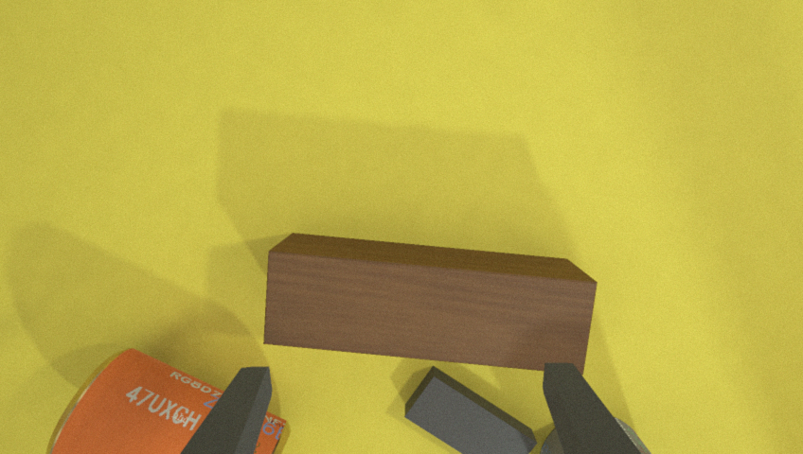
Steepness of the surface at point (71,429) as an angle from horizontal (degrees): 15 deg
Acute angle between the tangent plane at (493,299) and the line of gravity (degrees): 90 deg
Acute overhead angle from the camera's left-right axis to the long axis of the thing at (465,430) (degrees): 34 deg
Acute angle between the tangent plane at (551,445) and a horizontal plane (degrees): 90 deg
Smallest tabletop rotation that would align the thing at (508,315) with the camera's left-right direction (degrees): 5 deg
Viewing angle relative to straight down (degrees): 9 deg
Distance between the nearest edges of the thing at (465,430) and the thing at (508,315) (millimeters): 26 millimetres
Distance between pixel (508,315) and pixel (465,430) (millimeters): 96 millimetres
